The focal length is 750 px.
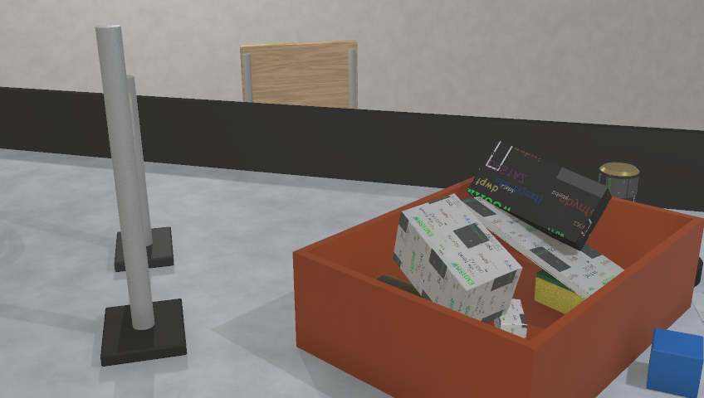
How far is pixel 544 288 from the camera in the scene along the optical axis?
0.94 meters

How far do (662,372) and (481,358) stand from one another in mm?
224

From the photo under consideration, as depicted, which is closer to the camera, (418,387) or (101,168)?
(418,387)

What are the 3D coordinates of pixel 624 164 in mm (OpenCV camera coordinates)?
(387, -49, 1063)

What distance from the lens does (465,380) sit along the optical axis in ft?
2.28

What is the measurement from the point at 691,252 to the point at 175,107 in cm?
105.8

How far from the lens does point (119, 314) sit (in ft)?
2.98

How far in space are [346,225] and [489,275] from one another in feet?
1.62

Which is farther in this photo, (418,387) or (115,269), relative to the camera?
(115,269)

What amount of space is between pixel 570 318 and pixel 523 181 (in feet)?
1.01

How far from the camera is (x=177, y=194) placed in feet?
4.46

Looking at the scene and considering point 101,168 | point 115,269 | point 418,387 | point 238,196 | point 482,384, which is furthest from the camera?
point 101,168

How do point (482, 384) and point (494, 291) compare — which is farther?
point (494, 291)

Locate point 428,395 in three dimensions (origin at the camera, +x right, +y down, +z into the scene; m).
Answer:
(0.075, 0.193, 0.735)

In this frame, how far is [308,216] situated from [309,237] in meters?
0.09

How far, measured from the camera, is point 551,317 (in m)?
0.92

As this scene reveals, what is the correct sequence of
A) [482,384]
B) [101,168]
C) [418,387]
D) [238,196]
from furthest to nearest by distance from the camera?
[101,168], [238,196], [418,387], [482,384]

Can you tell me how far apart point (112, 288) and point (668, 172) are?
947 millimetres

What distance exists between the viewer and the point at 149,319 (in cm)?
87.5

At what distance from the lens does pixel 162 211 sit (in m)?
1.28

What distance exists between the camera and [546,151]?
1.37 meters

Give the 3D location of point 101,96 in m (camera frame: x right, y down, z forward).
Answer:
(-0.539, -0.221, 1.613)

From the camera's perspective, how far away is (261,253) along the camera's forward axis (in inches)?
43.80
